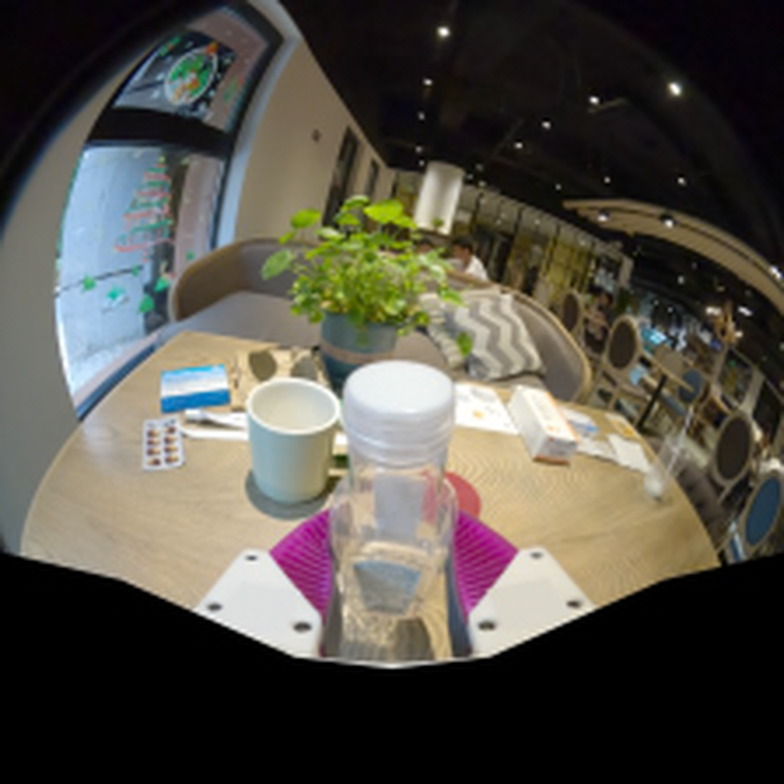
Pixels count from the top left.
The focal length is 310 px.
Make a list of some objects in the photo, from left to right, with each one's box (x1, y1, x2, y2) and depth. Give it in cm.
pill blister pack: [144, 416, 186, 469], 28.7 cm
gray sofa: [158, 238, 592, 402], 123.3 cm
blue box: [161, 364, 231, 413], 35.8 cm
sunglasses: [231, 350, 318, 385], 42.1 cm
white cup: [248, 378, 340, 504], 30.4 cm
green potted plant: [262, 196, 462, 392], 41.1 cm
patterned cushion: [420, 290, 497, 371], 134.5 cm
red coaster: [444, 472, 480, 518], 34.6 cm
patterned cushion: [448, 294, 546, 382], 124.2 cm
white box: [508, 385, 581, 466], 41.4 cm
round back chair: [564, 290, 584, 340], 256.9 cm
round back chair: [602, 315, 644, 378], 198.8 cm

